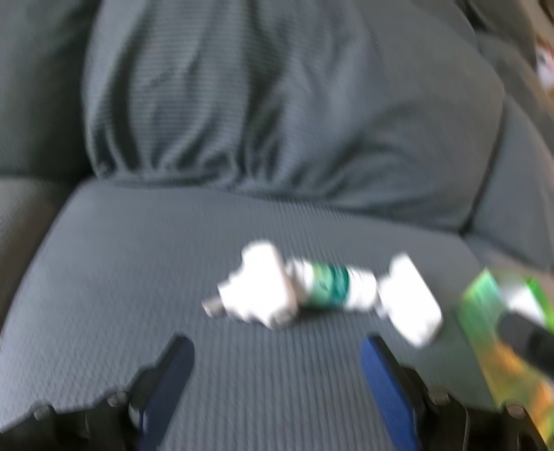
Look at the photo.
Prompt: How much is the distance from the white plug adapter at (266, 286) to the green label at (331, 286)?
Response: approx. 6.1 cm

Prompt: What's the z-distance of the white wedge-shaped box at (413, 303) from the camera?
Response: approx. 22.9 cm

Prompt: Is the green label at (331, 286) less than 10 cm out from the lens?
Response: no

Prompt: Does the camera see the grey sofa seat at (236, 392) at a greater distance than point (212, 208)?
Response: no

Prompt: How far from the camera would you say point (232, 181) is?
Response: approx. 36.2 cm

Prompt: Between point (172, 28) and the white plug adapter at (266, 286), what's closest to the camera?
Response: the white plug adapter at (266, 286)

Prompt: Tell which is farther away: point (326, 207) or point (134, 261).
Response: point (326, 207)

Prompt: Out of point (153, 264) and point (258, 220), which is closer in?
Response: point (153, 264)

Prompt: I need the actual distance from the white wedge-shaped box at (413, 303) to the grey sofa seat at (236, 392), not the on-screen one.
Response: approx. 16.7 cm

